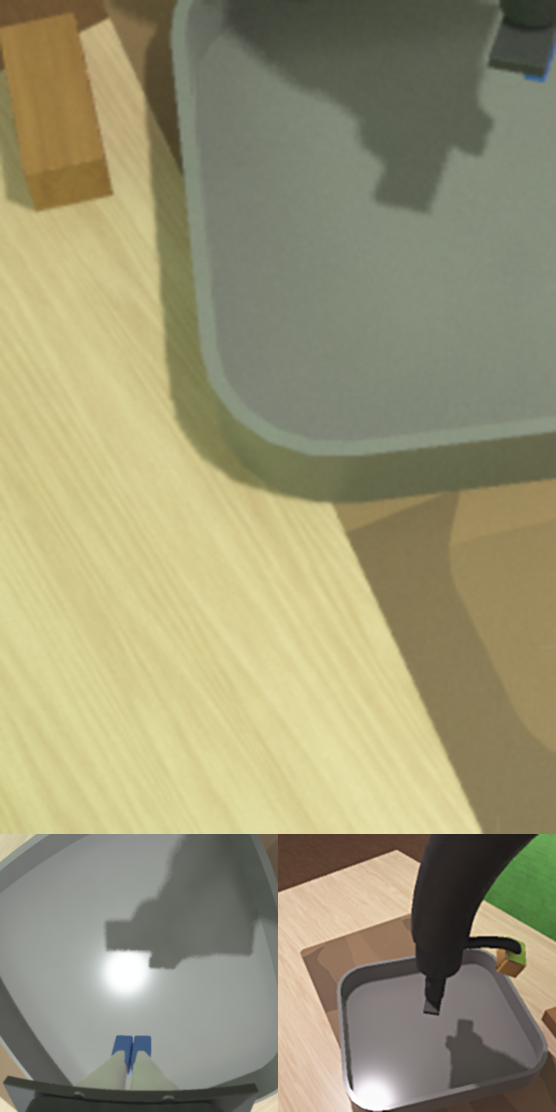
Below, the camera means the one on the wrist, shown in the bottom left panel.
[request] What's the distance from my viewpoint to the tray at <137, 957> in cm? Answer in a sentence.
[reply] It's 19.1 cm away.
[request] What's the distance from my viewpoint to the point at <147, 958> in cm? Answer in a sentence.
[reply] It's 19.0 cm away.
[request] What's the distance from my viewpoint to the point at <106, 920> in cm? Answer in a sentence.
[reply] It's 18.3 cm away.
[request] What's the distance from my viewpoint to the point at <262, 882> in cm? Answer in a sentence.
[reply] It's 13.4 cm away.
